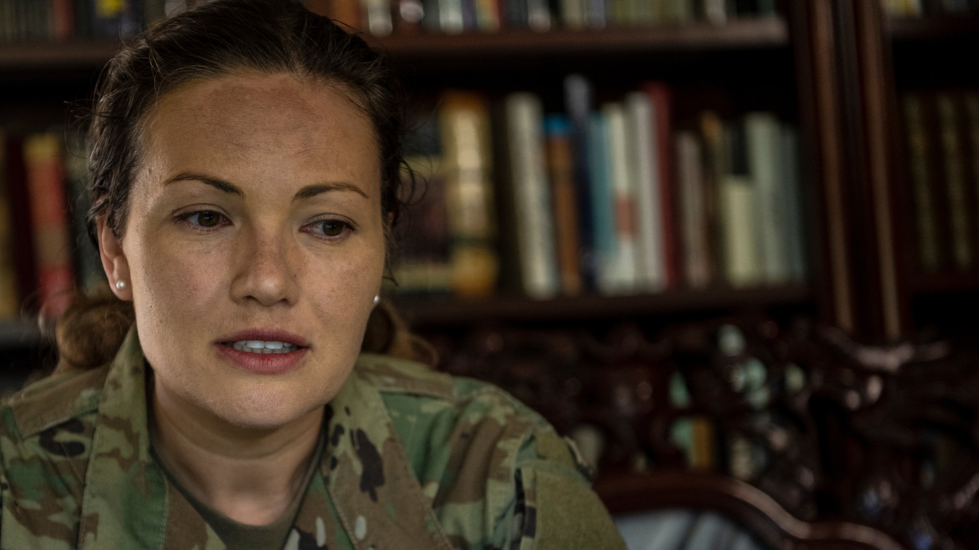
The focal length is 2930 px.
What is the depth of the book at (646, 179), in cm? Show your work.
Edge pixels: (639, 92), (652, 291)
Real size ≈ 14.3 cm
Size in the image = √((652 − 639)² + (291 − 92)²) = 199 px
Depth = focal length × real size / size in the image = 2930 × 14.3 / 199 = 210.5 cm
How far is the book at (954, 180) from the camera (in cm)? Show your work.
Edge pixels: (946, 92), (963, 270)
Real size ≈ 12.8 cm
Size in the image = √((963 − 946)² + (270 − 92)²) = 179 px
Depth = focal length × real size / size in the image = 2930 × 12.8 / 179 = 209.5 cm
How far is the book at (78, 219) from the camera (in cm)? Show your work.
Edge pixels: (71, 129), (92, 288)
Real size ≈ 11.3 cm
Size in the image = √((92 − 71)² + (288 − 129)²) = 160 px
Depth = focal length × real size / size in the image = 2930 × 11.3 / 160 = 206.9 cm
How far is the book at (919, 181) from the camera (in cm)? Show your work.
Edge pixels: (912, 92), (932, 271)
Real size ≈ 13.0 cm
Size in the image = √((932 − 912)² + (271 − 92)²) = 180 px
Depth = focal length × real size / size in the image = 2930 × 13.0 / 180 = 211.6 cm
